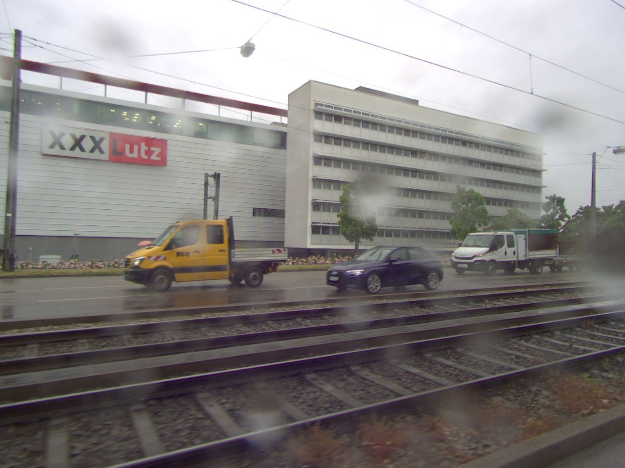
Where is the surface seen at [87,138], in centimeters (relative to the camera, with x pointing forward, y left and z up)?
(6064, 3470, 1410)

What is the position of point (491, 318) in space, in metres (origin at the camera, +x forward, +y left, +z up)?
(8.10, -3.44, -1.57)

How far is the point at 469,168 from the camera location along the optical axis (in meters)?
80.8

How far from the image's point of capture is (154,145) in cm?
6577

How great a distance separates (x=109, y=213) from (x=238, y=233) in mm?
57030

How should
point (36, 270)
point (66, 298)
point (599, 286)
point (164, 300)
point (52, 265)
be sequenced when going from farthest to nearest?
point (52, 265)
point (36, 270)
point (599, 286)
point (164, 300)
point (66, 298)

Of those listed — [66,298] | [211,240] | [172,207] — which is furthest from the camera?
[172,207]

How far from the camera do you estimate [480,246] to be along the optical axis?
2121 cm

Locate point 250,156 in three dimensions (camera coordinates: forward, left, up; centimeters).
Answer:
(7500, 1161, 1383)

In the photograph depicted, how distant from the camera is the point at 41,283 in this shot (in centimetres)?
1336

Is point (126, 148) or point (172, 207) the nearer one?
point (126, 148)

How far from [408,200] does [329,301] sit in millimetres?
64850

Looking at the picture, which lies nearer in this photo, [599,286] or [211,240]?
[211,240]

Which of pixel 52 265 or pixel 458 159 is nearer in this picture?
pixel 52 265

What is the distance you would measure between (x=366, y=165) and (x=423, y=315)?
200 ft

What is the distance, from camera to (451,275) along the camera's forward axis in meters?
14.8

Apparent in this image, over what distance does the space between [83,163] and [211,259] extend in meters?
58.1

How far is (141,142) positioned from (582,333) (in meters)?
67.8

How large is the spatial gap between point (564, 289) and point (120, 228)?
6320 cm

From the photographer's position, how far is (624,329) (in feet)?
26.0

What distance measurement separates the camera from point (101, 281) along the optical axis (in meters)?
14.5

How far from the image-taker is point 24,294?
1051 centimetres

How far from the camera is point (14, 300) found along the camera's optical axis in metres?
9.58
